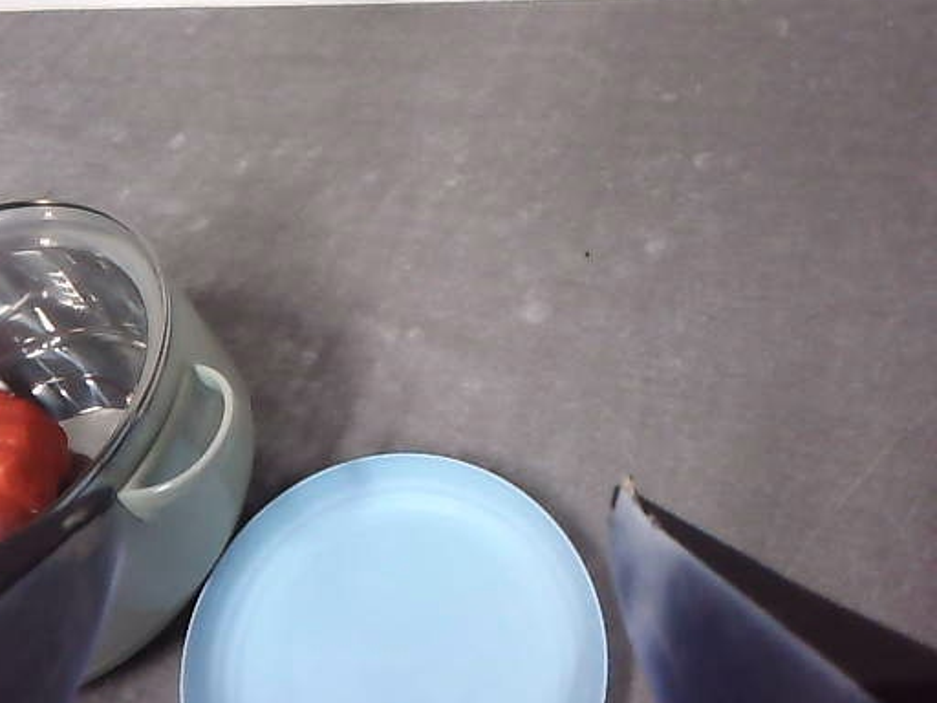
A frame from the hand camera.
[request] If the image were mistakenly rotated a full 360 degrees, which side of centre would the lid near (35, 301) land on, right or left?
[reply] left
[request] If this photo were flipped horizontally, which side would the lid be on, left or right?
[reply] right
